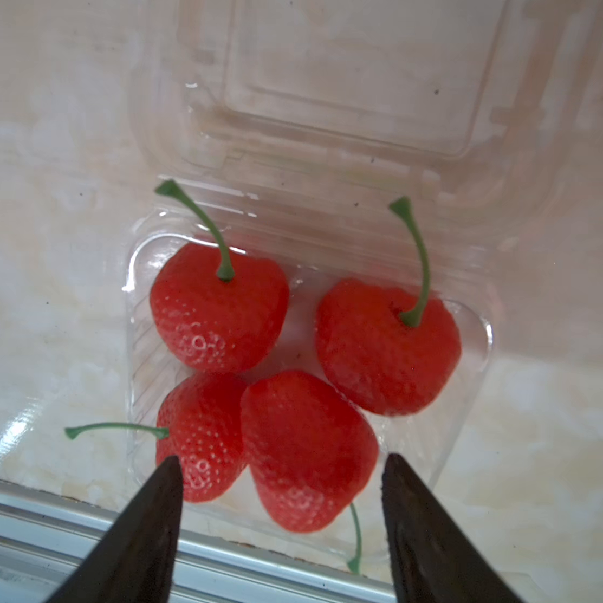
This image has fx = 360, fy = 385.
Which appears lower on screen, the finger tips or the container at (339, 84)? The finger tips.
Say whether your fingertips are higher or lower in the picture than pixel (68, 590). Higher.
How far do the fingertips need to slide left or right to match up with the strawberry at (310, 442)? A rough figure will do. 1 cm right.
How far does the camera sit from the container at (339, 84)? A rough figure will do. Around 10 cm.
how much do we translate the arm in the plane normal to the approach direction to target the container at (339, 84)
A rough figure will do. 2 cm right, 9 cm up.
